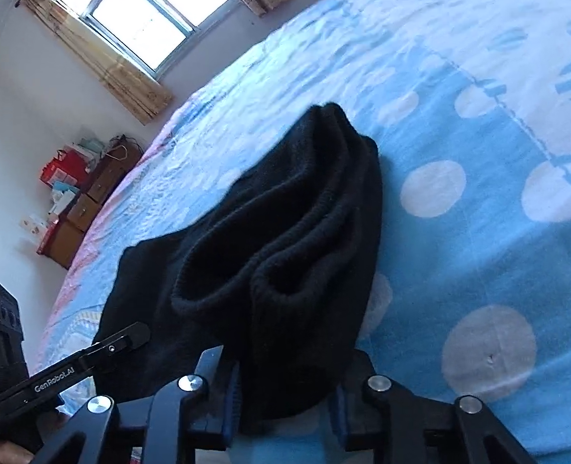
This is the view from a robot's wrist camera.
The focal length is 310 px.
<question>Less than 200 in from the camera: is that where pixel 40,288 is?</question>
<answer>yes</answer>
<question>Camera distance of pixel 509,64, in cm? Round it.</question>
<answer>The camera is 11 cm from pixel 509,64.</answer>
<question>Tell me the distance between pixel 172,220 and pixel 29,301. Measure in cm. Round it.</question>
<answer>I'd say 224 cm.</answer>
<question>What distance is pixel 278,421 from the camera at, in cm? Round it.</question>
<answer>It's about 11 cm away.</answer>
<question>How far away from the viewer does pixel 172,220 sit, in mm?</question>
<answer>Around 370 mm.</answer>
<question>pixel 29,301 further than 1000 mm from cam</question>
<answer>yes</answer>
